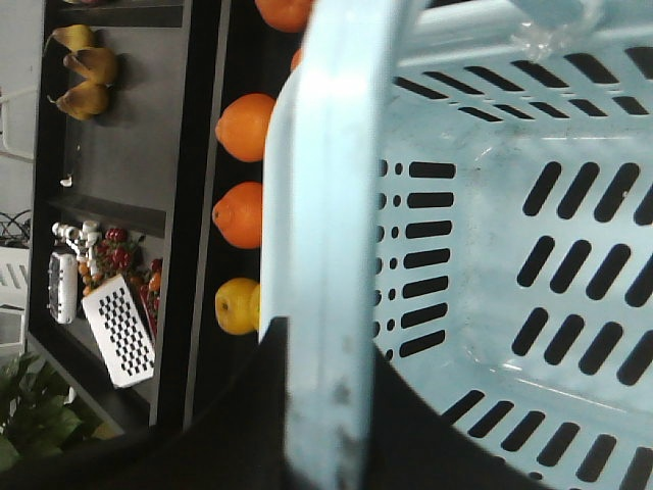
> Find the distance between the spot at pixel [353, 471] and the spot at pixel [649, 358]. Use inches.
9.9 in
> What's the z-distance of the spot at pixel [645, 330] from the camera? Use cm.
25.2 cm
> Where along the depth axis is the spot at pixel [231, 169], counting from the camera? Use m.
0.748 m
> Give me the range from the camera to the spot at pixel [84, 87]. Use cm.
108.6 cm
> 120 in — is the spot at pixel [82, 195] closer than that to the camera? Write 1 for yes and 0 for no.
1
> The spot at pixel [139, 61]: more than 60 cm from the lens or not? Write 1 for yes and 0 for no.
1
